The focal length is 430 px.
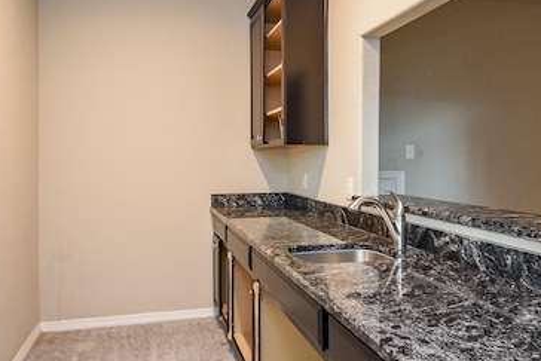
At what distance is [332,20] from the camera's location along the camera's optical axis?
8.59ft

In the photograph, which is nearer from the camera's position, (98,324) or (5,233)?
(5,233)

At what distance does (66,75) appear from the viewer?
3.04 m

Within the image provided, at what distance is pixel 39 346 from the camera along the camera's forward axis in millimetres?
2812

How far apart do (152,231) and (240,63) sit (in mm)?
1512

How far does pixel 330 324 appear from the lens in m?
1.21

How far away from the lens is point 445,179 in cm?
356

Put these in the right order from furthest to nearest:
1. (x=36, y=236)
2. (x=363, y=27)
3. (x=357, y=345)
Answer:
(x=36, y=236) → (x=363, y=27) → (x=357, y=345)

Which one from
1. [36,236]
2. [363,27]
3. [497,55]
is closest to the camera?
[363,27]

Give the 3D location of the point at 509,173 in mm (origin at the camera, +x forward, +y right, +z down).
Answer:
(3574, 1917, -67)

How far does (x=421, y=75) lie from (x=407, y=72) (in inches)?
4.4

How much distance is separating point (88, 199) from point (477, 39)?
334 centimetres

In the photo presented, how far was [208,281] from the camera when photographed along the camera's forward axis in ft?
11.2

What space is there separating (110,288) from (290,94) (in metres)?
1.99

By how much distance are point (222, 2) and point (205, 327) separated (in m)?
2.54

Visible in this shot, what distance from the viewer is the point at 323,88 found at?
272 centimetres

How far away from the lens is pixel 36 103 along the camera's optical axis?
2.93m

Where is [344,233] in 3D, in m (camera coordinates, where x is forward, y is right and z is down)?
(2.21, 0.37, 0.27)

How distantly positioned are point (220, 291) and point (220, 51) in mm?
1870

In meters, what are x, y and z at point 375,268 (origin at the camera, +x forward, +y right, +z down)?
(1.58, 0.37, 0.31)

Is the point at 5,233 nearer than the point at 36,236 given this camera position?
Yes

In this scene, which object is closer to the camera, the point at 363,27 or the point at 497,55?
the point at 363,27

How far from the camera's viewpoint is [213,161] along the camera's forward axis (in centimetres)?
340
